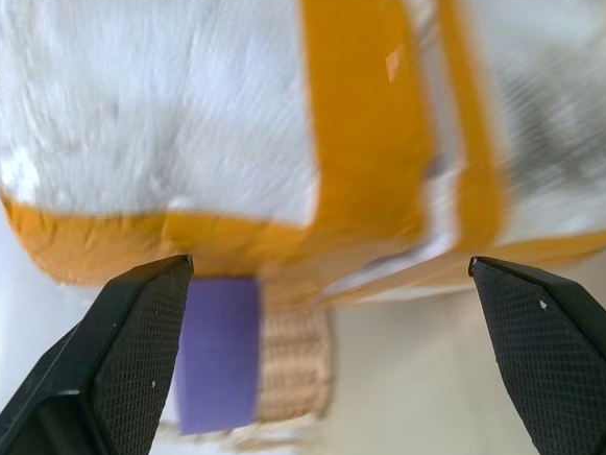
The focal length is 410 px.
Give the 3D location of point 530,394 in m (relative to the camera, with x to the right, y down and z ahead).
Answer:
(0.044, 0.033, 0.080)

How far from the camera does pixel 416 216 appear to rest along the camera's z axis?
10.2 cm

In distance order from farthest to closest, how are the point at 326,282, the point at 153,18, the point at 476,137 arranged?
the point at 326,282, the point at 476,137, the point at 153,18

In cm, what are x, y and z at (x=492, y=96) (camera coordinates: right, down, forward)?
(5.2, -3.6, 11.4)

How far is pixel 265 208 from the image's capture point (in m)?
0.091

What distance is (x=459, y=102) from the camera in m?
0.107

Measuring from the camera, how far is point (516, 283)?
85 millimetres

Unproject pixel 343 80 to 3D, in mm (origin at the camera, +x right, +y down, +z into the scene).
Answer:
(9, -33, 93)

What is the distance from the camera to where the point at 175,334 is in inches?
3.41

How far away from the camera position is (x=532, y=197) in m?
0.114

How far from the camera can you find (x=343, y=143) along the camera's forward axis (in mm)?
91

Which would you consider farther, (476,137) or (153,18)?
(476,137)

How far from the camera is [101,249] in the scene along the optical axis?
9.5 cm

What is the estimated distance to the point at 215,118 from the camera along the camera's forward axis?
0.087 metres

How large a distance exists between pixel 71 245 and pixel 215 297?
0.127 ft

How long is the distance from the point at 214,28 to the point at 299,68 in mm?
20

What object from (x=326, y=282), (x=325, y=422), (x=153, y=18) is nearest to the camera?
(x=153, y=18)

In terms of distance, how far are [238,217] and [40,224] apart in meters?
0.042

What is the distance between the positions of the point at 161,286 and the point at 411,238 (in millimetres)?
62

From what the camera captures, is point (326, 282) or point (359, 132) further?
point (326, 282)

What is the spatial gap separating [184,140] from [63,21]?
0.112 ft

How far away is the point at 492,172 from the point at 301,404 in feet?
1.310

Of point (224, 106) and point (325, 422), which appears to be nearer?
point (224, 106)
